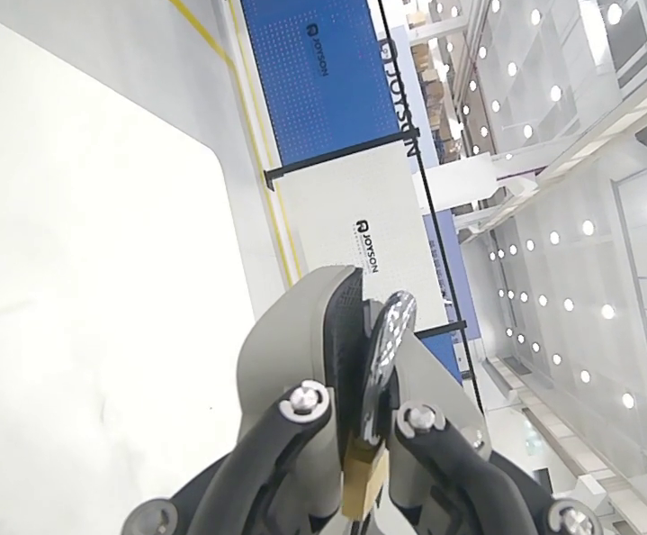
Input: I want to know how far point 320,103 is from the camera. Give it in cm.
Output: roughly 338.4 cm
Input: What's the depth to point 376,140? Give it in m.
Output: roughly 3.270 m
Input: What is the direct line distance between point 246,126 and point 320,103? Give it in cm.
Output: roughly 59.3 cm
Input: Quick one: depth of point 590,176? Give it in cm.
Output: roughly 539.3 cm
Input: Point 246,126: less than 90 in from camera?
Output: no
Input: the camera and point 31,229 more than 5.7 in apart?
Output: yes
